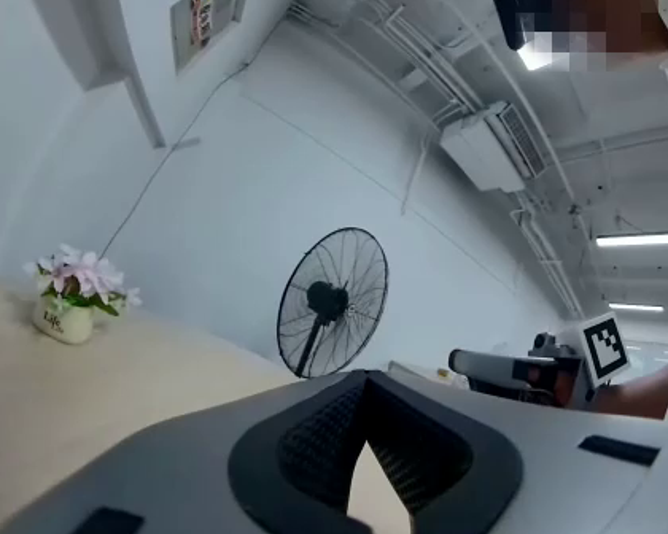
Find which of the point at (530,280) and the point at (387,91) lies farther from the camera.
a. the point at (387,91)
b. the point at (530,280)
b. the point at (530,280)
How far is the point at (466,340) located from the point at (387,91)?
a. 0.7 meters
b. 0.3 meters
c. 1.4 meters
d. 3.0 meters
d. 3.0 meters
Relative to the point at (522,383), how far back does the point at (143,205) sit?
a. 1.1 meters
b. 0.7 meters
a. 1.1 meters
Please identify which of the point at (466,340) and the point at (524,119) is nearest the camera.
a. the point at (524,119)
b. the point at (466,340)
a. the point at (524,119)
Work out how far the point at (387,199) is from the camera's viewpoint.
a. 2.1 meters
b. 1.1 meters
a. 2.1 meters
